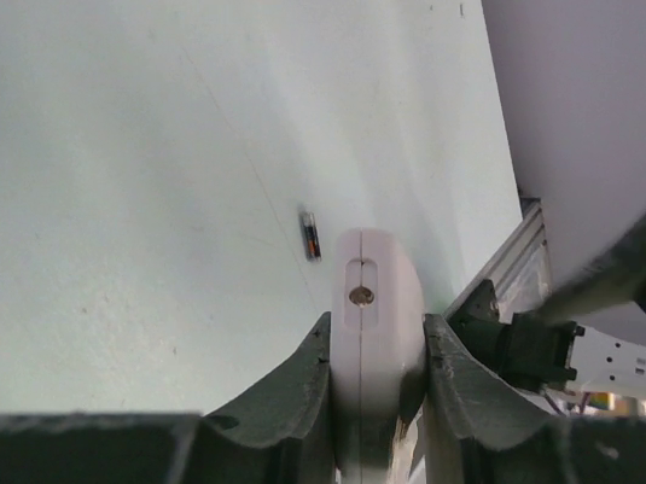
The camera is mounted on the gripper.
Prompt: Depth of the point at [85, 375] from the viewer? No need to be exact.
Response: about 13 in

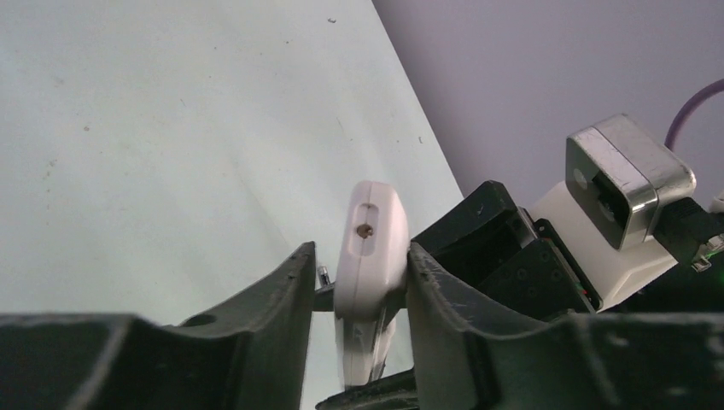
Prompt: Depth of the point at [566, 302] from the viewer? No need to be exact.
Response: about 6 in

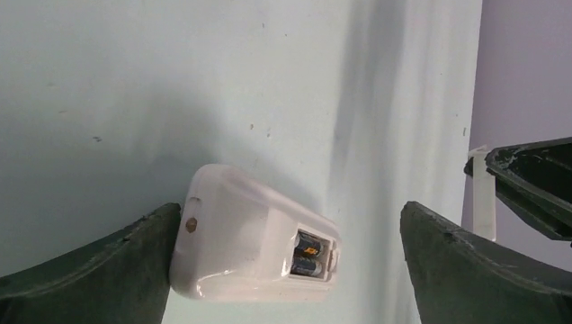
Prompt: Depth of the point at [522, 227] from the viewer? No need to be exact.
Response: about 26 in

